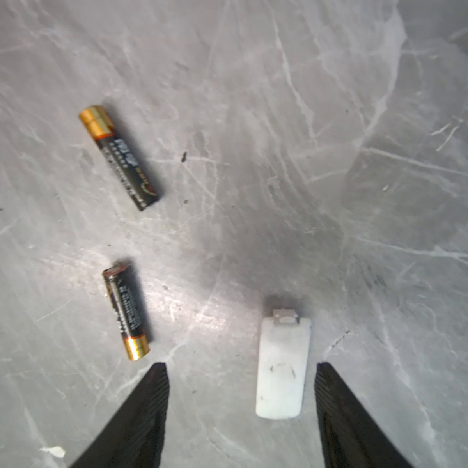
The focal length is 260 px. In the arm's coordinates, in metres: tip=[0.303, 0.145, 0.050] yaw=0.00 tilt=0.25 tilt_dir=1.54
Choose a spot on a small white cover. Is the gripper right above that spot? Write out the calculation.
Small white cover: at (282, 367)
Spot straight below the gripper: (242, 312)
Error right in the picture ≈ 0.021 m
Error up in the picture ≈ -0.024 m
Picture right, in the arm's axes = (cos(yaw), sin(yaw)) = (cos(0.00), sin(0.00)) = (1.000, 0.000)
Picture up, in the arm's axes = (-sin(yaw), cos(yaw)) = (0.000, 1.000)
Move = error right · picture right + error up · picture up = 0.021 · (1.000, 0.000) + (-0.024) · (0.000, 1.000) = (0.021, -0.024) m
New position = tip + move = (0.303, 0.145) + (0.021, -0.024) = (0.324, 0.121) m
Distance to move = √(0.021² + (-0.024)²) = 0.032 m
Lined up (within 0.02 m)? 0.032 ≥ 0.02, so no
